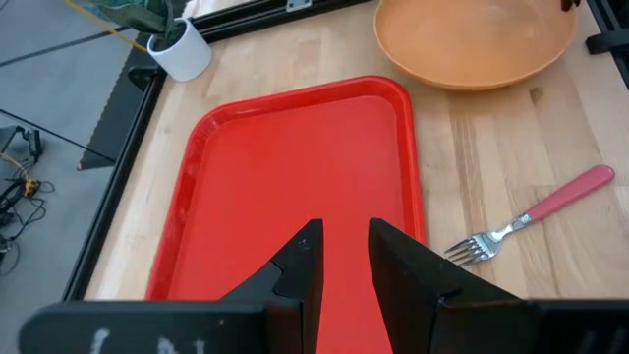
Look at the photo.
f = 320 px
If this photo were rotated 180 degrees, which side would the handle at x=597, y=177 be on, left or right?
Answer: Left
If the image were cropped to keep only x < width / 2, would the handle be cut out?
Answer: Yes
